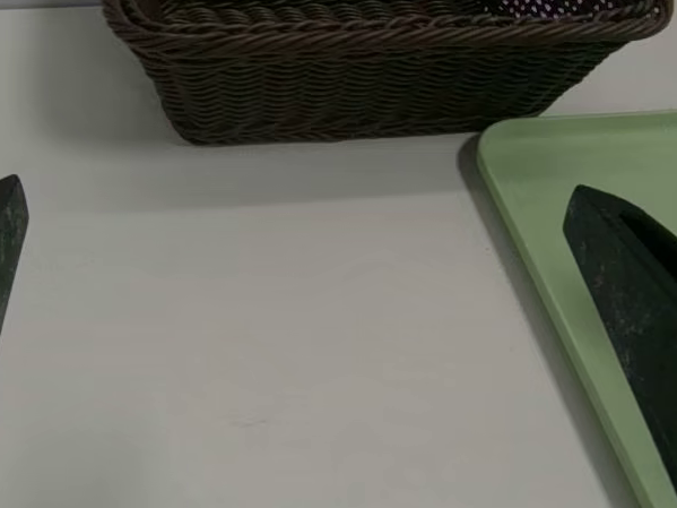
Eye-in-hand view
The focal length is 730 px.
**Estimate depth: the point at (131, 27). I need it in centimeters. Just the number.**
32.9

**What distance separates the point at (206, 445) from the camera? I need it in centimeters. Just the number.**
30.9

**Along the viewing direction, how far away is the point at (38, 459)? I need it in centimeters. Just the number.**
29.3

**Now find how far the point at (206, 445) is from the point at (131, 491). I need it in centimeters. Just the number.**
3.6

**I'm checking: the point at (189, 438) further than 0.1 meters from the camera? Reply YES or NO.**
YES

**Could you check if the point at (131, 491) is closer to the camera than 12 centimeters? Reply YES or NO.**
NO

